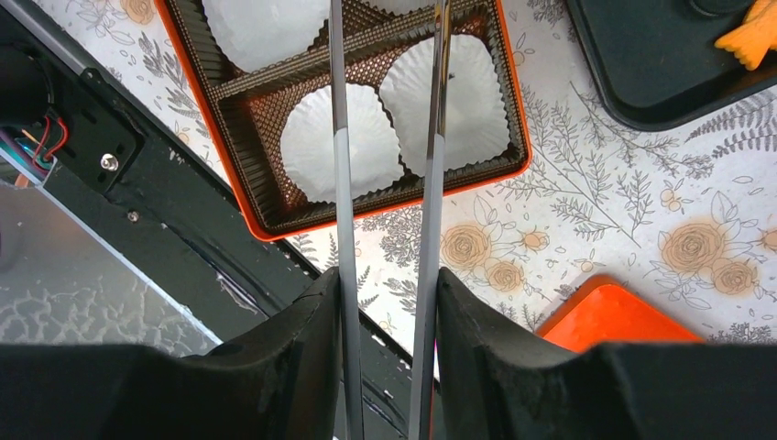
<question>side-to-side offset of the black tray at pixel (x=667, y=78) from fingertips
Use m.</question>
<answer>right: 0.188 m</answer>
<question>How far does the hand need to go straight ahead to be even with the black tray (m)?</question>
<answer>about 0.166 m</answer>
